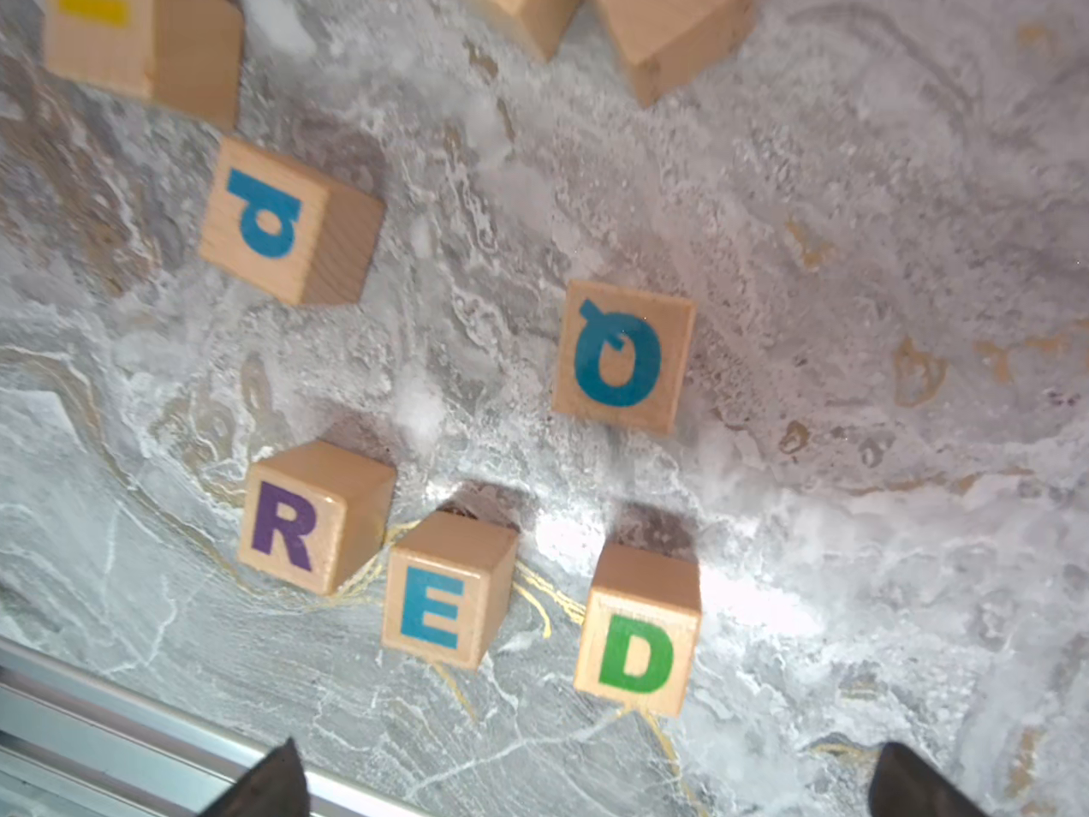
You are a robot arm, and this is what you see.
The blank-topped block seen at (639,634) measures 0.029 meters across.
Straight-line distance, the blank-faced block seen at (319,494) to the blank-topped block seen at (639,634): 0.093 meters.
